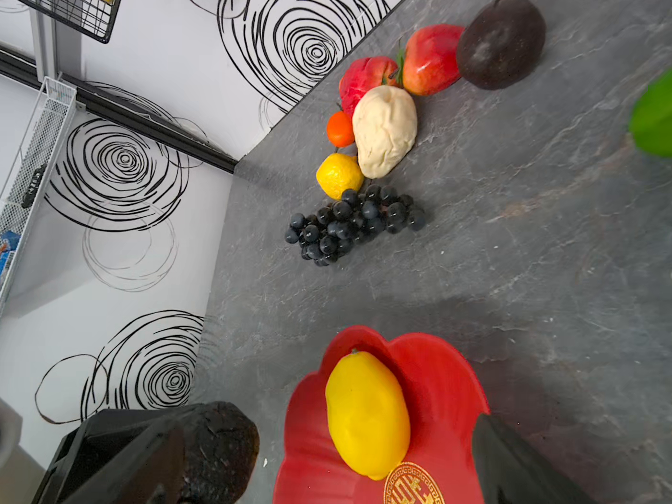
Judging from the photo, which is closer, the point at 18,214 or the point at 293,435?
the point at 293,435

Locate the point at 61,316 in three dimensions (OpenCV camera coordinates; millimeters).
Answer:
(-561, 123, 643)

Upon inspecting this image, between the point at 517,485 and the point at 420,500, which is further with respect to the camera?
the point at 420,500

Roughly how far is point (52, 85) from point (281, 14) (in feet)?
1.65

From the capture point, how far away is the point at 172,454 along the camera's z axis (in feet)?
0.29

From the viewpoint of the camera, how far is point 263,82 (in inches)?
26.16

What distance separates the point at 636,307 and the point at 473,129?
18.2 centimetres

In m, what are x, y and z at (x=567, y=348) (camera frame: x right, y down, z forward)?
(0.144, 0.056, 0.204)

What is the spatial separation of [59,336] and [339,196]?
654mm

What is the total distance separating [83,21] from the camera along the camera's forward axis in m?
0.36

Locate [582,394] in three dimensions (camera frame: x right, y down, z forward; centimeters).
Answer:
(14.4, 7.8, 19.3)

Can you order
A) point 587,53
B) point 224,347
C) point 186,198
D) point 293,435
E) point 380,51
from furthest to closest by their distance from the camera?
point 186,198 > point 224,347 > point 380,51 > point 293,435 > point 587,53

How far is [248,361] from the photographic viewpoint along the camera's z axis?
0.53 m

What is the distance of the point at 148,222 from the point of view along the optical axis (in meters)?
0.77

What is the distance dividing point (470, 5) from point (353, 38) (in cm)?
25.2

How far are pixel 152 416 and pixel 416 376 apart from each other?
0.616 ft

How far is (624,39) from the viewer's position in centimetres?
22.2

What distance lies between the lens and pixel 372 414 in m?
0.23

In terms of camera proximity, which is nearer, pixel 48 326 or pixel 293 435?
pixel 293 435

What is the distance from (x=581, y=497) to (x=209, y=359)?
688 millimetres

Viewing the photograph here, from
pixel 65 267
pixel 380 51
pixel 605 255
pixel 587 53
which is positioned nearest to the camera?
pixel 605 255

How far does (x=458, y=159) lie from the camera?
0.998ft

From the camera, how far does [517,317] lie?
23.0 centimetres
